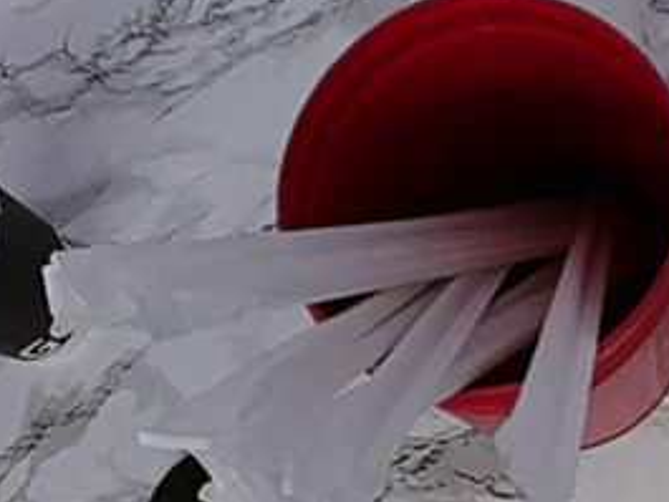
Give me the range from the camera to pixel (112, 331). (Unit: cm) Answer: about 41.5 cm
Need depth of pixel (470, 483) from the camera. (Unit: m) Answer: about 0.332 m
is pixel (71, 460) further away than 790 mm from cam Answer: no
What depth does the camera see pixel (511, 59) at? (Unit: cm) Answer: about 24.0 cm
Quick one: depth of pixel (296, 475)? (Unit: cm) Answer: about 13.9 cm
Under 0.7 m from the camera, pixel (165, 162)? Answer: yes
